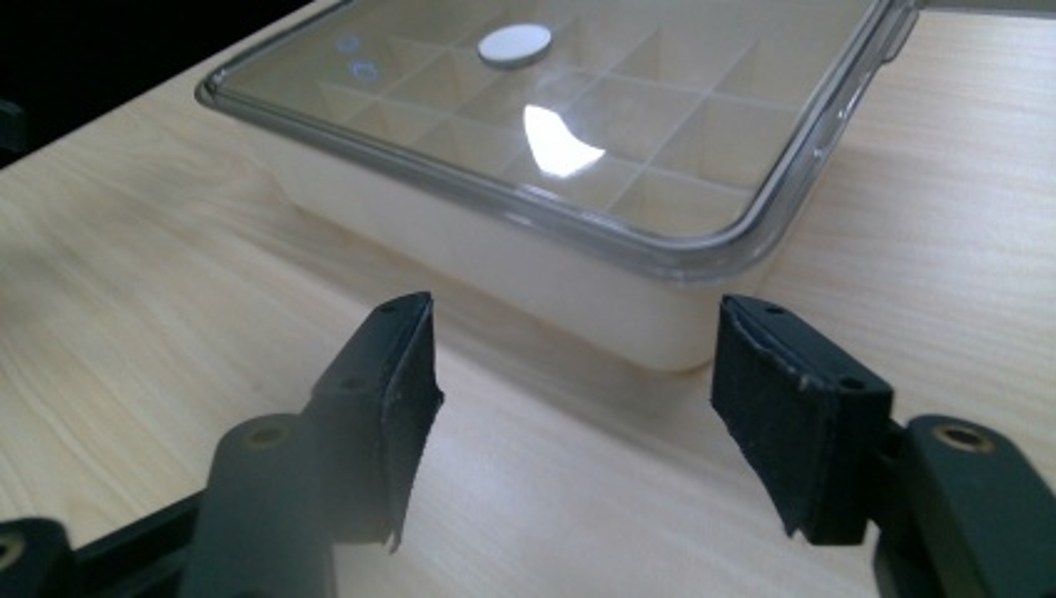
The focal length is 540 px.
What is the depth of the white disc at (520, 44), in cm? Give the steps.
Actual size ≈ 3.5 cm
Edge pixels: (478, 53), (552, 38)
Size in pixels = √((552 − 478)² + (53 − 38)²) = 76 px
Depth = focal length × actual size / size in pixels = 540 × 3.5 / 76 = 24.9 cm
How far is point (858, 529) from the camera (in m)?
0.073
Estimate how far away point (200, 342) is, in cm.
27.2
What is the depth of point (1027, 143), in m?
0.272
